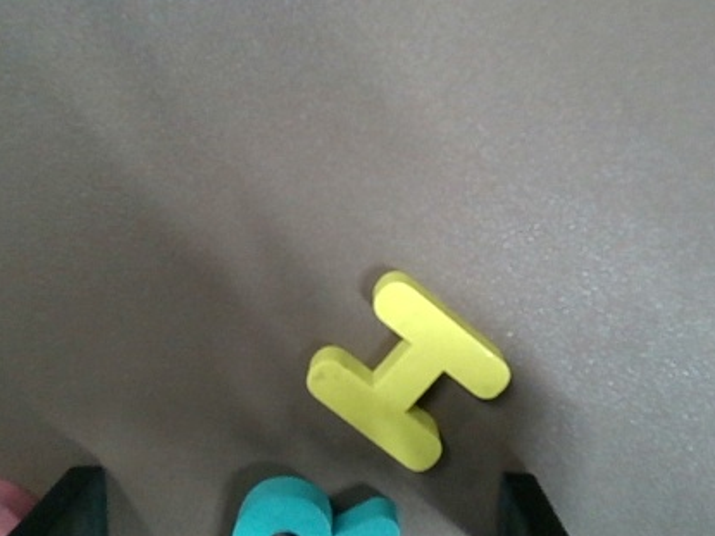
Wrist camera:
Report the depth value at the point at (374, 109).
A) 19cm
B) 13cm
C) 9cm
B)
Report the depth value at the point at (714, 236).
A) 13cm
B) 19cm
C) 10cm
A)
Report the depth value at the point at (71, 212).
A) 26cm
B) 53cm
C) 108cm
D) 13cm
D)
